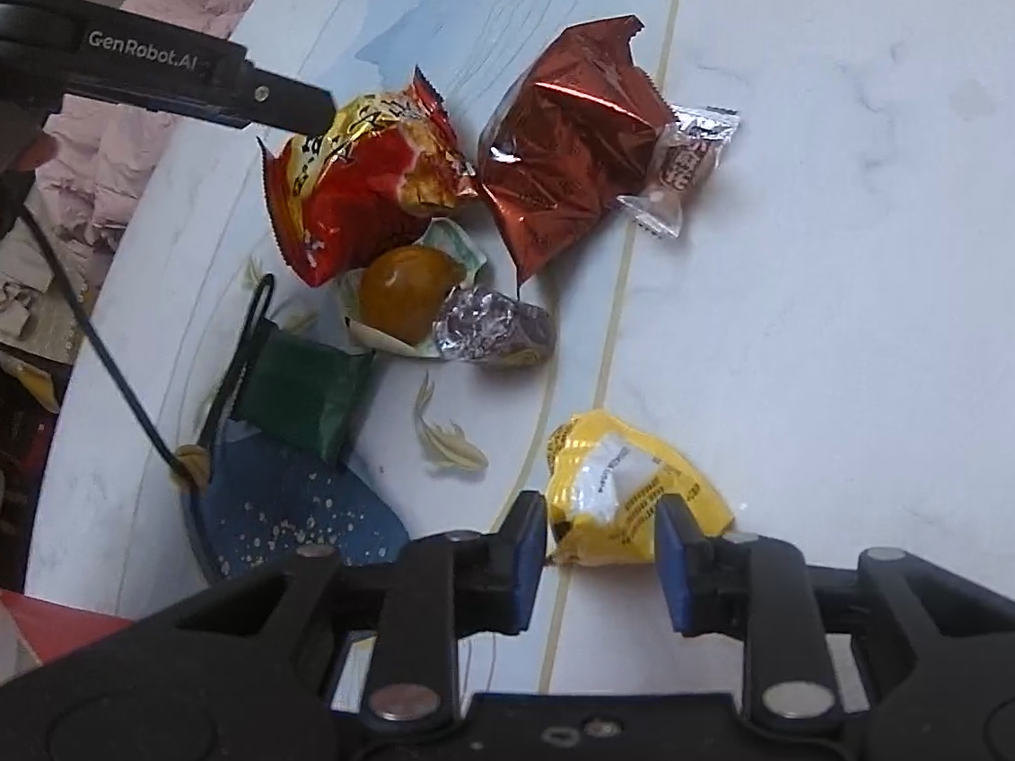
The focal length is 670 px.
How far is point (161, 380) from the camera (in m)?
0.358
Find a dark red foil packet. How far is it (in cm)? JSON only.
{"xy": [572, 153], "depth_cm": 23.2}
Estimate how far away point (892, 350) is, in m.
0.199
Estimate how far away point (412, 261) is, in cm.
25.8
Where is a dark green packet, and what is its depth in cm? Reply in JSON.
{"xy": [306, 388], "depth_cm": 28.2}
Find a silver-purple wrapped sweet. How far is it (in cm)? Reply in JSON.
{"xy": [494, 328], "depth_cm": 22.5}
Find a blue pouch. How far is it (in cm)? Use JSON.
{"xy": [297, 516], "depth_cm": 27.1}
